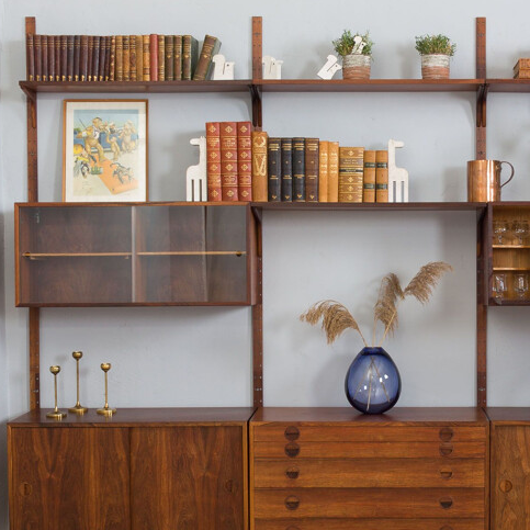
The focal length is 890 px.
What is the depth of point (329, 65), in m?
3.60
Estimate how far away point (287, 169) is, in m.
3.52
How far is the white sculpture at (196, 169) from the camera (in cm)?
357.6
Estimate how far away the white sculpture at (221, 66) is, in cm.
362.1
